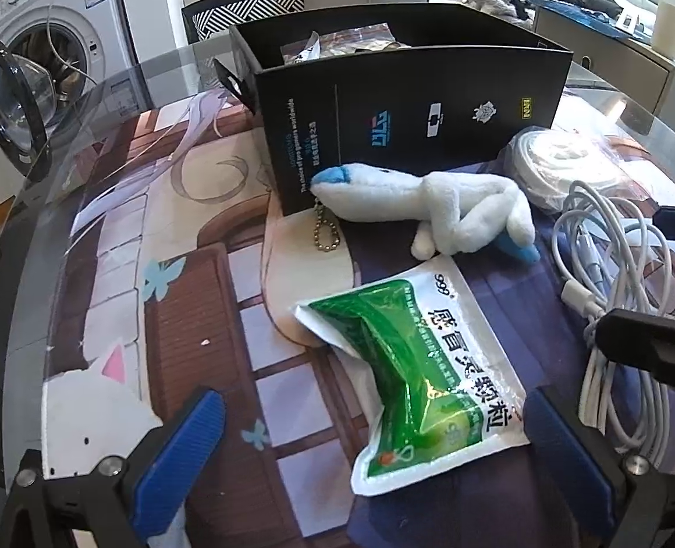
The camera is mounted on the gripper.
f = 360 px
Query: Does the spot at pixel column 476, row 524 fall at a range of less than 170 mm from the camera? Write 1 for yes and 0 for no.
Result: 1
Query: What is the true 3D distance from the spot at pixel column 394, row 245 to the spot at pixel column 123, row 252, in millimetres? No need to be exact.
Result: 143 mm.
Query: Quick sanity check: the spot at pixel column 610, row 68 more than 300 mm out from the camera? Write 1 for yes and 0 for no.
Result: 1
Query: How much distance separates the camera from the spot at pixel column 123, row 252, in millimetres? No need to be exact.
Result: 169 mm.
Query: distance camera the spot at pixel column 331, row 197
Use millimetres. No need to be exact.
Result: 140 mm.
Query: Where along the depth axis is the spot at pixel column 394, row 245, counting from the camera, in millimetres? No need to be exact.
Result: 156 mm.
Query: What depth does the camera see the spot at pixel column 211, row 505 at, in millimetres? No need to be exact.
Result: 95 mm.
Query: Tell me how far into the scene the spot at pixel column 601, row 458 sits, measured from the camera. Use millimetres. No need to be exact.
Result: 58 mm.
